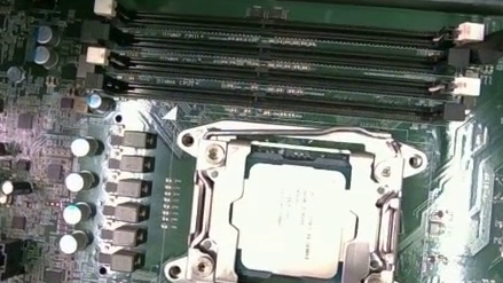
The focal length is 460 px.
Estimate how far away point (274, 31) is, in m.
0.191
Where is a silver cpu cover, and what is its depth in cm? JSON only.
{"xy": [296, 225], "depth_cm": 18.0}
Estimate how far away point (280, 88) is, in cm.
18.9
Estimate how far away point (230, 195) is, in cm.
18.5
